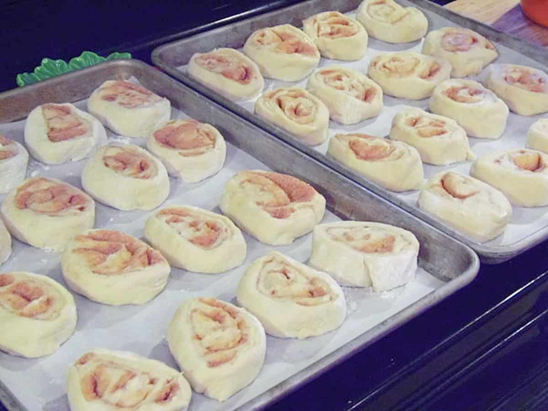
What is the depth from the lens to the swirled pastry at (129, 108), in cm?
83.3
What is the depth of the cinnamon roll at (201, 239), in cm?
66.0
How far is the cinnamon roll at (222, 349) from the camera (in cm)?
56.1
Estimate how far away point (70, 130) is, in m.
0.775
